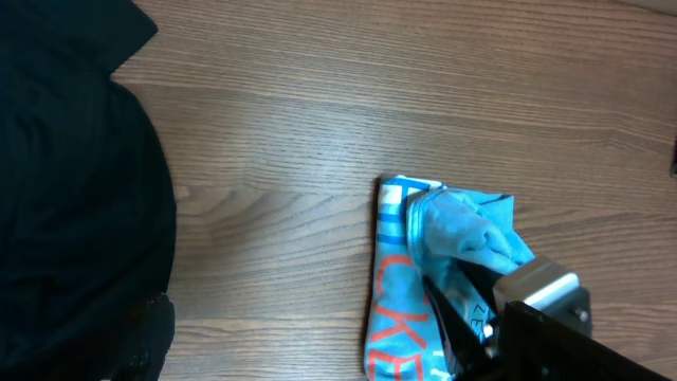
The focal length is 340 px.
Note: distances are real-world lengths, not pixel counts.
Distance between pixel (377, 92) and pixel (55, 312) please
A rough figure will do.
~13 in
between pixel (454, 337) and pixel (383, 298) which is further from camera
Pixel (383, 298)
In terms of distance to the camera, which is greater: pixel (482, 168) or pixel (55, 312)?
Pixel (482, 168)
what depth is pixel (75, 148) at
A rough figure will do.
~11 in
What is the distance between the camera and pixel (377, 92)? A rough figure will do.
~14 in
Give me the range from the camera to pixel (299, 214). A rough figure will do.
~13 in
